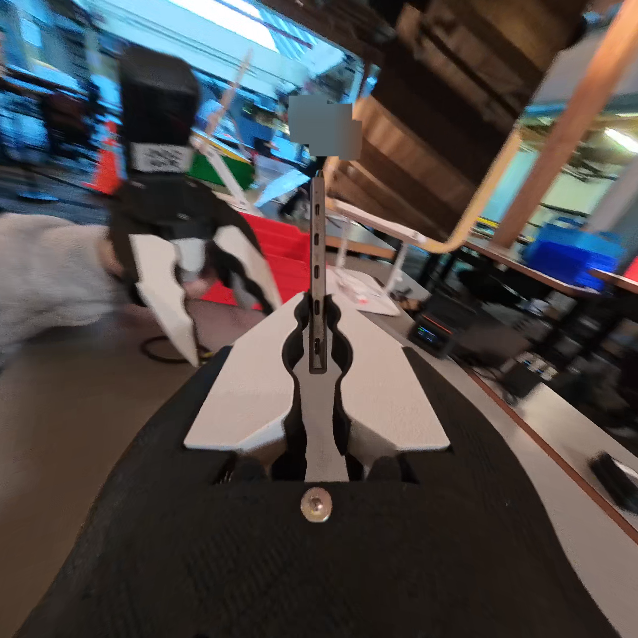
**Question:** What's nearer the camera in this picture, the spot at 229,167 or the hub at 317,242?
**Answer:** hub at 317,242

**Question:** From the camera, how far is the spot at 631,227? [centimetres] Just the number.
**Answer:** 274.8

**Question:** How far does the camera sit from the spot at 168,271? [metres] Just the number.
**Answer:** 0.183

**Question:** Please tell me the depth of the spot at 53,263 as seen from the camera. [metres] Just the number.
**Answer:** 0.231

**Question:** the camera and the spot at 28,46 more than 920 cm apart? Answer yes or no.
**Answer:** No.

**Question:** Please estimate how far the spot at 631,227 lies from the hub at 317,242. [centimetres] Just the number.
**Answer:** 422.3

